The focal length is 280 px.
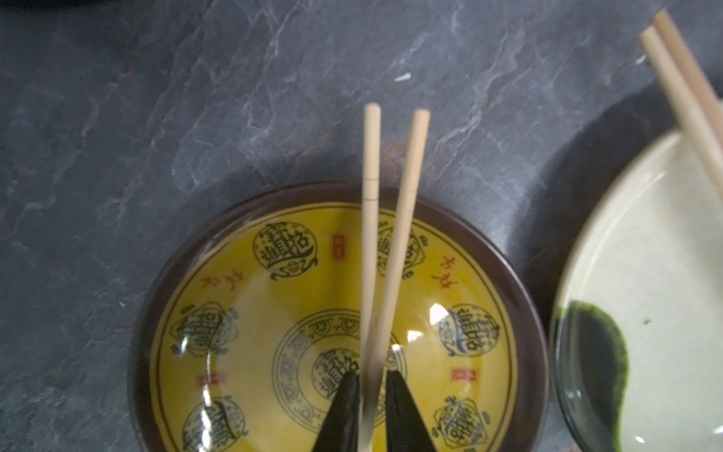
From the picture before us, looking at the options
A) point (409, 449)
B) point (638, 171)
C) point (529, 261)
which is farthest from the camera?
point (529, 261)

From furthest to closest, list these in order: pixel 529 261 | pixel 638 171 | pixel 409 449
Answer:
pixel 529 261, pixel 638 171, pixel 409 449

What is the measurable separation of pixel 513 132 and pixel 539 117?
0.034 ft

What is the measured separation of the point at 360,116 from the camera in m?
0.10

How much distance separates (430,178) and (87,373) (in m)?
0.16

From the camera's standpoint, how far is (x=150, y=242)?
11.2 centimetres

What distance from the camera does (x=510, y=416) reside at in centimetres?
11.1

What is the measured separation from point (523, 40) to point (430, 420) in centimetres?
14.3

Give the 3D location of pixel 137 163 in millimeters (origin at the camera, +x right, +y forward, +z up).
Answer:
(-81, 106, 21)

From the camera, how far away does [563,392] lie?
0.329 feet

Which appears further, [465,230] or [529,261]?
[529,261]

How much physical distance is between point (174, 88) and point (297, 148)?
4.6 centimetres

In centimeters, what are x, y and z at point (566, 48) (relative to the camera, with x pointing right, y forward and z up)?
(7.2, 9.6, 5.9)

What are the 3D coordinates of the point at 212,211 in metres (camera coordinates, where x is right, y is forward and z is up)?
(-0.056, 0.109, 0.005)

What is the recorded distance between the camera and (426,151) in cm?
10.4

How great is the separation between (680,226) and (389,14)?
13.1 centimetres

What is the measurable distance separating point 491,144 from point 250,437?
0.15 m

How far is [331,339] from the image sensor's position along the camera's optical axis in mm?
114

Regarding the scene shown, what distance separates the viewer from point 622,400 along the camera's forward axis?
117mm

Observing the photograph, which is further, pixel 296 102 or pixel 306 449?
pixel 306 449

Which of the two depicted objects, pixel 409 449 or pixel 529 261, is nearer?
pixel 409 449

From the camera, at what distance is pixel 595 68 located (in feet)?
0.32

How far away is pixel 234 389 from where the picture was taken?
0.12m
